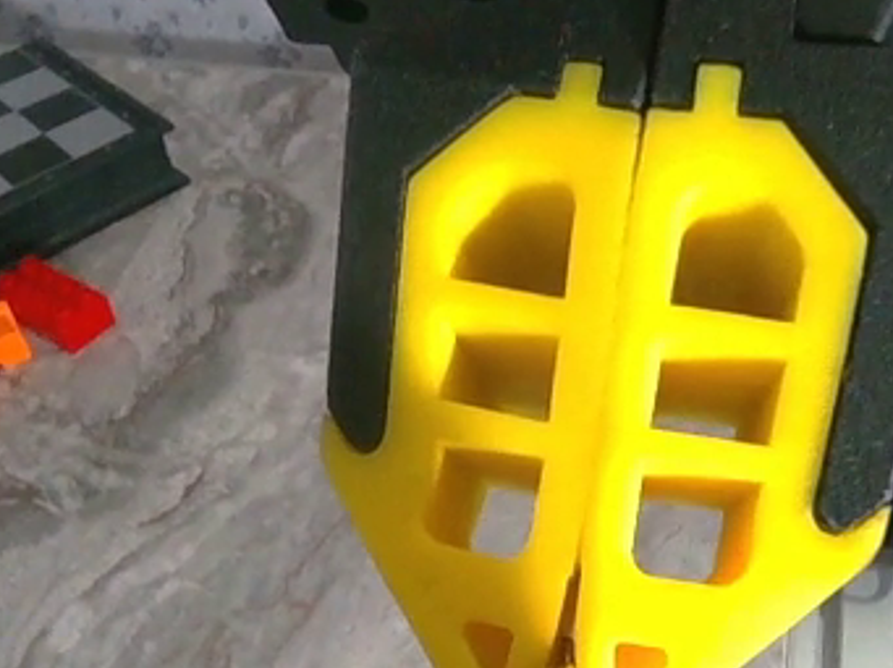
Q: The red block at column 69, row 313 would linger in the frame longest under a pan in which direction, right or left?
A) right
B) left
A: B
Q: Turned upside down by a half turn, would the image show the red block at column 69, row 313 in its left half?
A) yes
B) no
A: B
